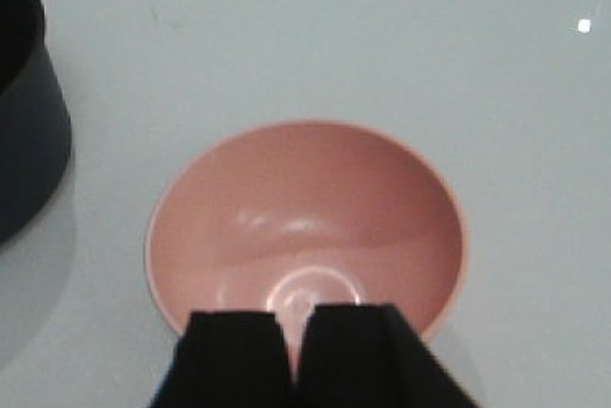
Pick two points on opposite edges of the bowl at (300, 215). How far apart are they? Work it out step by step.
Real span ≈ 13.8 cm
Opposite edges: (146, 258), (462, 214)
Span in pixels = √((462 − 146)² + (258 − 214)²) = 319 px
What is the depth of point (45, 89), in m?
0.421
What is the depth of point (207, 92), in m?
0.501
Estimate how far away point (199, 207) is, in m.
0.381
